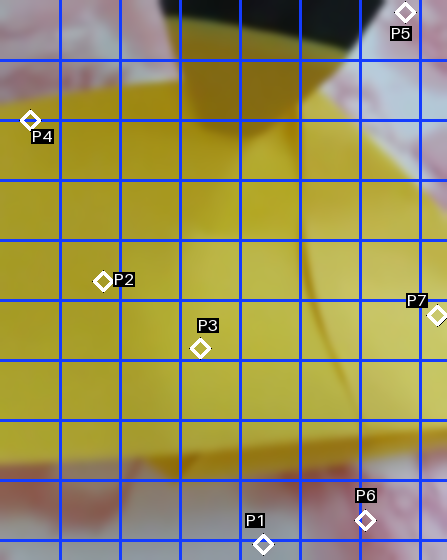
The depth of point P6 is 135 mm.
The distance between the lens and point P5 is 258 mm.
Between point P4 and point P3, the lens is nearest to point P3.
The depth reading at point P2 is 159 mm.
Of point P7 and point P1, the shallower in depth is point P1.
